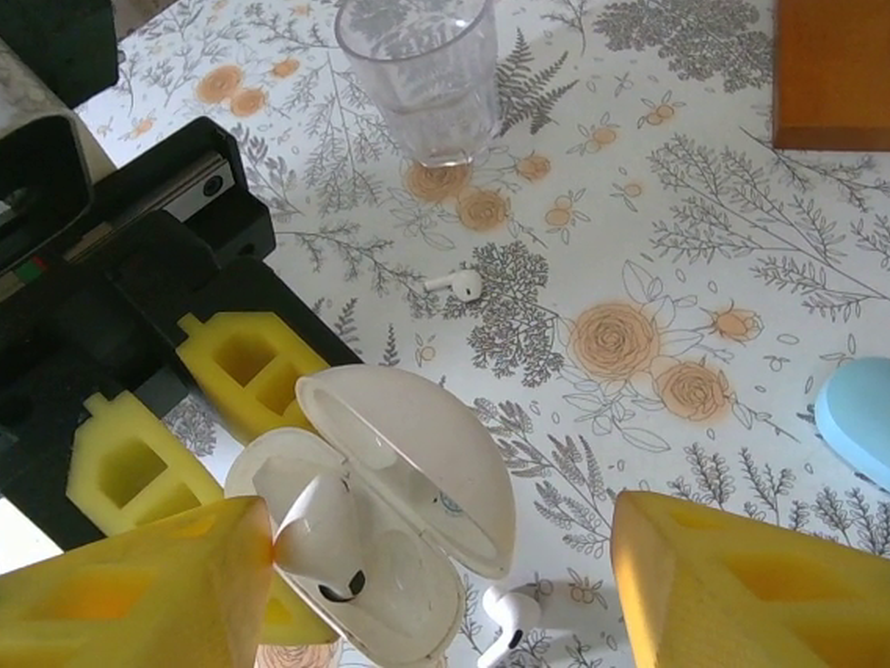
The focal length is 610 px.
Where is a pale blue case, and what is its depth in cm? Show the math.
Location: (882, 424)
Edges: (873, 356), (873, 482)
Size in the image = 482 - 356 = 126 px
Actual size: about 4.7 cm
Distance = focal length * actual size / size in the image = 610 * 4.7 / 126 = 22.8 cm
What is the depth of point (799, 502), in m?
0.239
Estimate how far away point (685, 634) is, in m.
0.069
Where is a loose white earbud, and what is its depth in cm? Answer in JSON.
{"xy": [511, 618], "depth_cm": 23.1}
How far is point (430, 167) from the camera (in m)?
0.374
